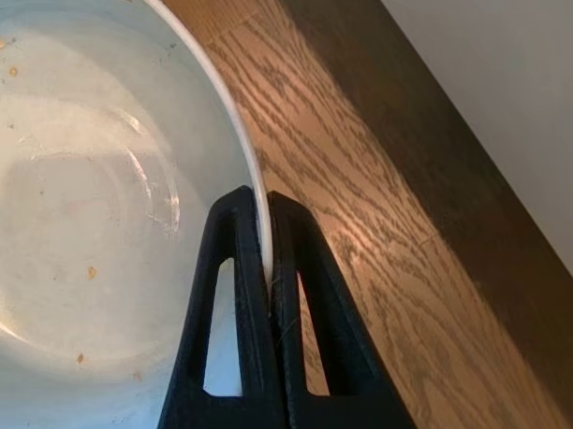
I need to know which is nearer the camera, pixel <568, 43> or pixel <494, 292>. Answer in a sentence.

Pixel <568, 43> is closest.

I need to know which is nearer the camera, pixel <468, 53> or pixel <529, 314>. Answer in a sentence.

Pixel <468, 53> is closest.

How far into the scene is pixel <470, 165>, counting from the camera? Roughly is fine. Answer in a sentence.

It's 0.69 m away.

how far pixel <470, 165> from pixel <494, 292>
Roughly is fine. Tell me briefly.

0.14 m or so.

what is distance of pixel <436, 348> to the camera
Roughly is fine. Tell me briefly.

Maybe 0.68 m.

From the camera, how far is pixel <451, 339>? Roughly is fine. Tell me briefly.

Around 0.68 m.

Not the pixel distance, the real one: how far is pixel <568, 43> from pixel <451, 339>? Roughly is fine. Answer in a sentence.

I get 0.37 m.

